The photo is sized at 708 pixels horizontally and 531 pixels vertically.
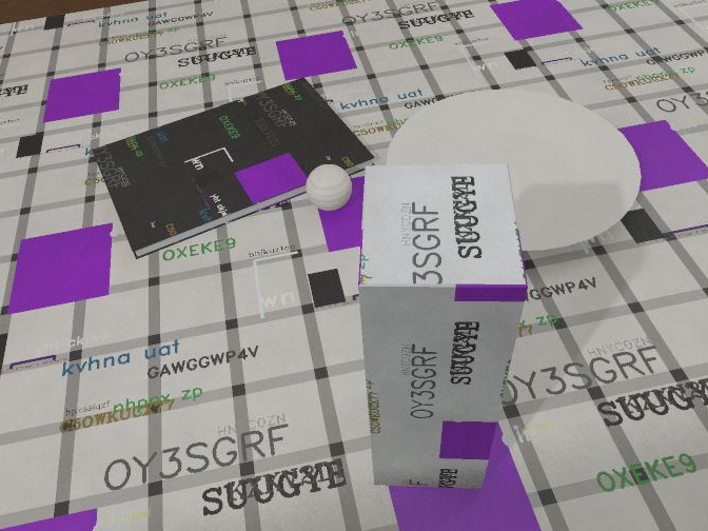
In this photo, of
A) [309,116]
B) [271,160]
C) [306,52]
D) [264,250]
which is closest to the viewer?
[264,250]

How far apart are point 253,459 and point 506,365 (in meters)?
0.201

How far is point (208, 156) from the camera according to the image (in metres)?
0.616

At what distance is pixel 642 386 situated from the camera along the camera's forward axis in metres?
0.443

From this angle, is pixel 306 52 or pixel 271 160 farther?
pixel 306 52

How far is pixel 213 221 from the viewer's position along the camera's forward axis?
1.843 feet

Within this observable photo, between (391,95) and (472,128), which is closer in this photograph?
(472,128)

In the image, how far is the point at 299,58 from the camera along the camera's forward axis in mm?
740

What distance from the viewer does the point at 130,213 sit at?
22.43 inches

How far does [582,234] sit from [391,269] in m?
0.300

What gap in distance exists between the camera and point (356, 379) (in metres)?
0.458

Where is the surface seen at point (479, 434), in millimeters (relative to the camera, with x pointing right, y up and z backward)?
(67, -90, -349)

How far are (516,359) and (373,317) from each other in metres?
0.220

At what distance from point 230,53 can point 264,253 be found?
1.072ft

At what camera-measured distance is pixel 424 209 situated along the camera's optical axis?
0.285m

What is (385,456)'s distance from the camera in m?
0.375

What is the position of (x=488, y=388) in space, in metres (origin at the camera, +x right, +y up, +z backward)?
(0.064, -0.059, -0.313)
